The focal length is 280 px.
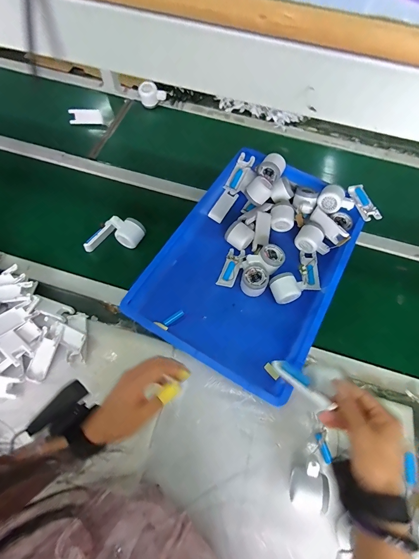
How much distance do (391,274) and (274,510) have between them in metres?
0.573

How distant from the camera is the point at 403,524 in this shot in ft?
0.968

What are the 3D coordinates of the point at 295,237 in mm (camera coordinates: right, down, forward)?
(213, -103, 704)

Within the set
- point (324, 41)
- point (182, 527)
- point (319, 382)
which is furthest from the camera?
point (319, 382)

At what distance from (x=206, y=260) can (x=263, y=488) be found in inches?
18.45

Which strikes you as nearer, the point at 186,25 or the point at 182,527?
the point at 186,25

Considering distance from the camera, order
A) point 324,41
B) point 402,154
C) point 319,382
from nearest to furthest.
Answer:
point 324,41, point 319,382, point 402,154

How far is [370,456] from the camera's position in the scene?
330mm

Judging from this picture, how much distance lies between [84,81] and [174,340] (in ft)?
3.170

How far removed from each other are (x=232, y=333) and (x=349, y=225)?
0.388 metres

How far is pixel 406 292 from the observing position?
0.675m

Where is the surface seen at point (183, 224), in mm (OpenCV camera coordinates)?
(-59, -125, 650)

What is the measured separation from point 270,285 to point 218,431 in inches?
12.50

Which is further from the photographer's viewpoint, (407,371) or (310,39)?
(407,371)

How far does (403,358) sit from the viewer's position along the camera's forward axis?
61.5cm

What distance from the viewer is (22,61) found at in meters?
0.989

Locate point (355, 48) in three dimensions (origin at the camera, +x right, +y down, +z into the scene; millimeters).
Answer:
(82, -130, 160)

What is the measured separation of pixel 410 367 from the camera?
0.604 meters

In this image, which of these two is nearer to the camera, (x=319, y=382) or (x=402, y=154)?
(x=319, y=382)

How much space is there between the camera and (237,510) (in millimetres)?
508

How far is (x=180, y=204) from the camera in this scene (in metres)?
0.775

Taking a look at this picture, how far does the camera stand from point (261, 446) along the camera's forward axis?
1.757 ft

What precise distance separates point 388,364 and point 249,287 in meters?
0.346
